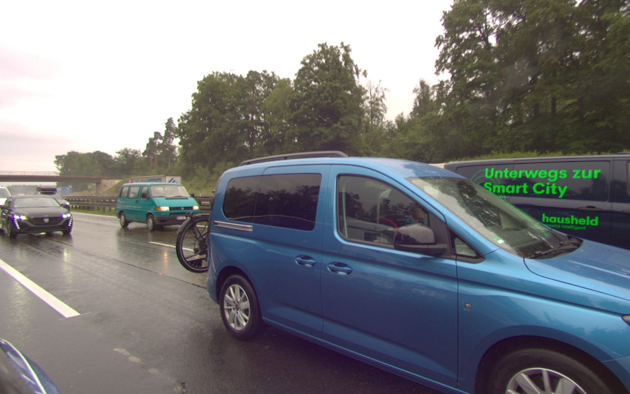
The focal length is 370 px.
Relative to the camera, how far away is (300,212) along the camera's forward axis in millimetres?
3172

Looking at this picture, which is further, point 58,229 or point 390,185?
point 58,229

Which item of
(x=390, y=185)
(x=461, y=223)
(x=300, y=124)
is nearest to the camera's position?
(x=390, y=185)

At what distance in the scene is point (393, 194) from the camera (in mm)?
2685

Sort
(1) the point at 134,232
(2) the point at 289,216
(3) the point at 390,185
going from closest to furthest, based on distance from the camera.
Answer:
(3) the point at 390,185 < (2) the point at 289,216 < (1) the point at 134,232

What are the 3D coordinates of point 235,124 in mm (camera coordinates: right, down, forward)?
(-16041, -14227, 74698)

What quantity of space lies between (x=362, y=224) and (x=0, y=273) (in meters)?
7.44

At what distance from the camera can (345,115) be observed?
61.7 m

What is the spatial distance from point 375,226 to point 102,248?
9171 mm

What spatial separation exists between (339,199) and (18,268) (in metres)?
7.70

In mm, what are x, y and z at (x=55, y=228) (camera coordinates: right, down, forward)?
(-9258, 1079, 13493)

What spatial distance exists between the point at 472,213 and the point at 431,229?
42 cm

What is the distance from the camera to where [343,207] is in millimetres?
3387

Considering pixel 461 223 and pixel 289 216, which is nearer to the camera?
pixel 289 216

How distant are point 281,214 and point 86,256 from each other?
309 inches

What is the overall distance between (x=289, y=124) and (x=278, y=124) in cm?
382

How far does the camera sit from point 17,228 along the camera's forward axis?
41.7ft

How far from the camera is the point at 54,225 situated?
13.5 m

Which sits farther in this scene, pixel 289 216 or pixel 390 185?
pixel 289 216

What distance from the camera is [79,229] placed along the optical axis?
52.5 ft

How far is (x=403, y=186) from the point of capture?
105 inches

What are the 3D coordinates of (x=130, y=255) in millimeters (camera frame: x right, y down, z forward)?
(-7586, 2308, 15513)

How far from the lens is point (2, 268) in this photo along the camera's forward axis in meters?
7.72
